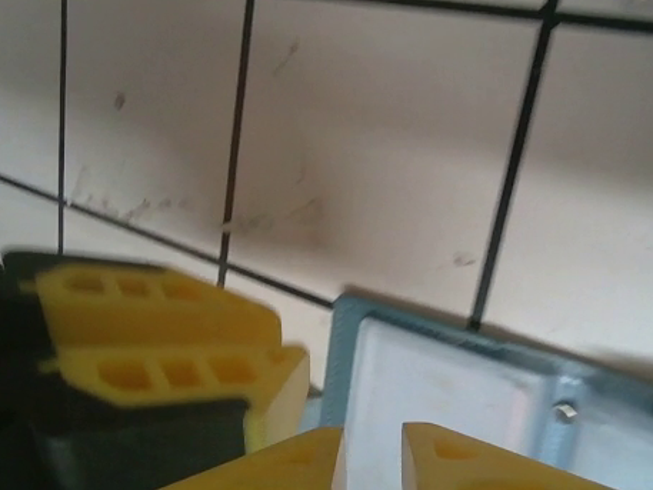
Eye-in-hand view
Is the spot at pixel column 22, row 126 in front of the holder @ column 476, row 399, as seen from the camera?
no
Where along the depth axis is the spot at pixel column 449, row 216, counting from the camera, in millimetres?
167
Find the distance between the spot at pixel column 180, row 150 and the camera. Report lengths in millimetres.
222
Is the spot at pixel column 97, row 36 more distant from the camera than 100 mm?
yes
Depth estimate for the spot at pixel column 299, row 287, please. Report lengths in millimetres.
203
